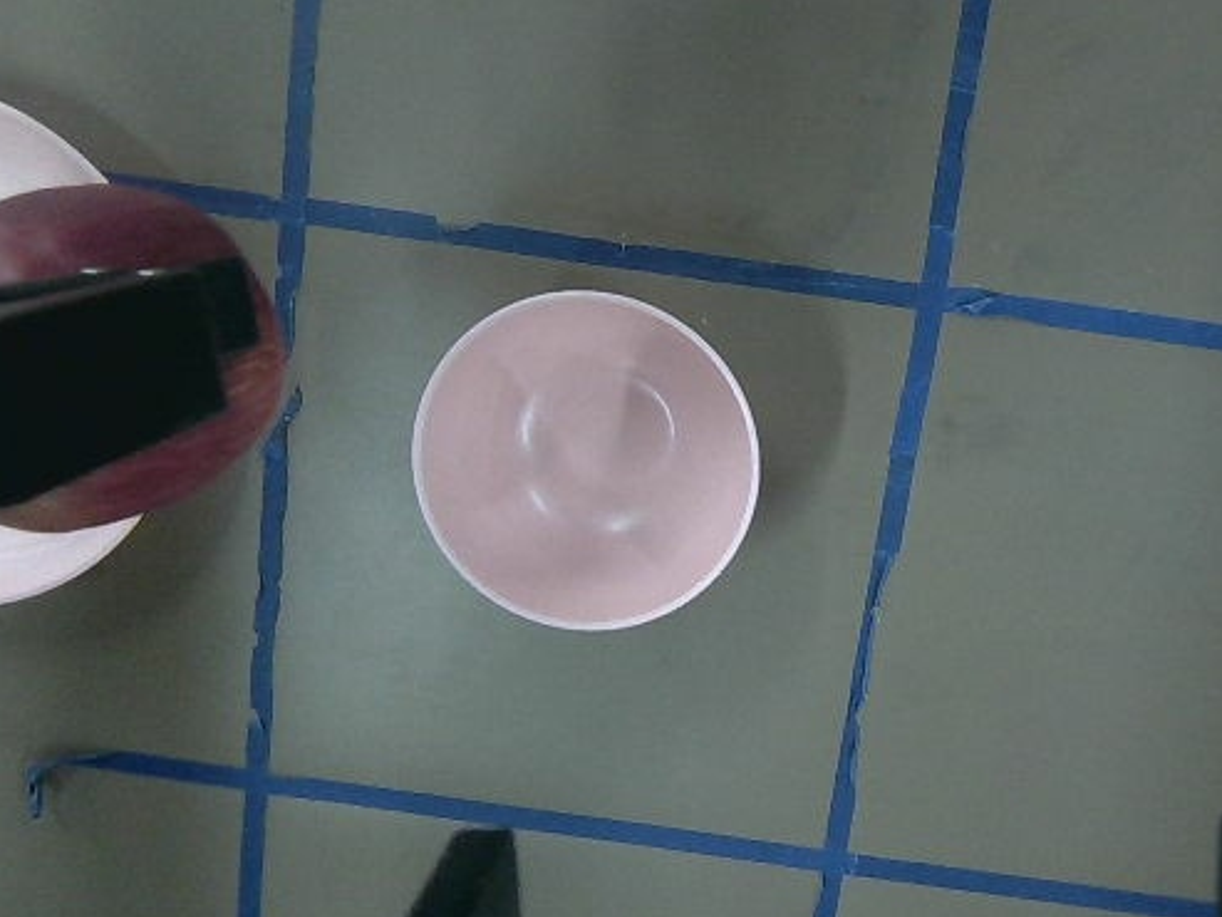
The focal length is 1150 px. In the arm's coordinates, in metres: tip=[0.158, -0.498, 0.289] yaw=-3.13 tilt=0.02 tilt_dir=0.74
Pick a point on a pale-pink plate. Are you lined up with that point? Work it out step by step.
Pale-pink plate: pixel (586, 444)
Spot straight below the gripper: (824, 496)
Gap right in the picture: about -0.093 m
Gap up in the picture: about 0.022 m
Picture right, in the arm's axes = (cos(yaw), sin(yaw)) = (cos(-3.13), sin(-3.13)) = (-1.000, -0.012)
Picture up, in the arm's axes = (-sin(yaw), cos(yaw)) = (0.012, -1.000)
Move = gap right * picture right + gap up * picture up = -0.093 * (-1.000, -0.012) + 0.022 * (0.012, -1.000) = (0.093, -0.021) m
Target = tip + move = (0.158, -0.498) + (0.093, -0.021) = (0.251, -0.519) m
Length of the move = sqrt(0.093^2 + (-0.021)^2) = 0.095 m
Lined up (within 0.02 m)? 0.095 >= 0.02, so no
